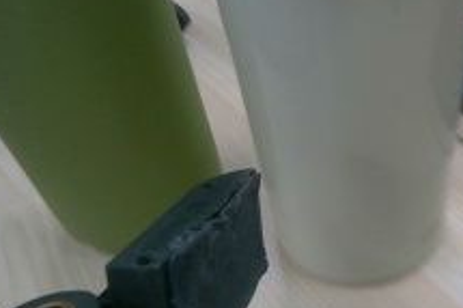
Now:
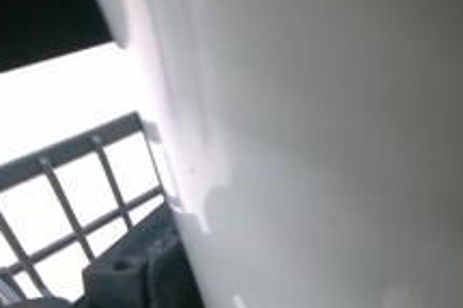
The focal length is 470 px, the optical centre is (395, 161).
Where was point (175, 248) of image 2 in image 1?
on the gripper
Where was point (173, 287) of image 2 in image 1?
on the gripper
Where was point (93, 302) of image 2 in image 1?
on the gripper
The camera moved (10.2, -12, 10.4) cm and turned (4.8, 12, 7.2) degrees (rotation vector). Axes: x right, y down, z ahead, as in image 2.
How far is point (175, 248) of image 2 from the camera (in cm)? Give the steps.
Match in image 1: it moves with the camera, so can't triangulate
Depth ≈ 7.0 cm
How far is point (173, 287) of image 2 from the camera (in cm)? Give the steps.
Match in image 1: it moves with the camera, so can't triangulate
Depth ≈ 6.9 cm
